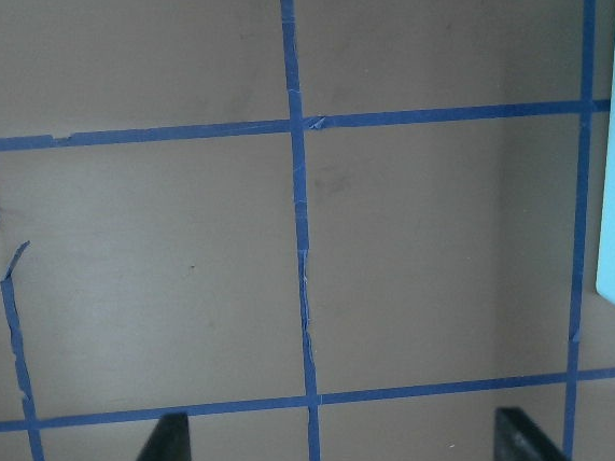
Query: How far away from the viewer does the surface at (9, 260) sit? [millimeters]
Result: In this image, the depth of the surface at (9, 260) is roughly 407 millimeters.
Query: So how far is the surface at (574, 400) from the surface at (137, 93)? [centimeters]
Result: A straight line from the surface at (574, 400) to the surface at (137, 93) would be 47.1 centimeters long.
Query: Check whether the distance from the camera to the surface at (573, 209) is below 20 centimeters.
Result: no
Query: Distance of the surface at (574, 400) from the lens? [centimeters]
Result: Relative to the camera, the surface at (574, 400) sits at a depth of 46.7 centimeters.
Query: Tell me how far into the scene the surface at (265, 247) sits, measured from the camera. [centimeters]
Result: The range from the camera to the surface at (265, 247) is 42.0 centimeters.
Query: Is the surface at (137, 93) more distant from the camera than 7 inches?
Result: yes
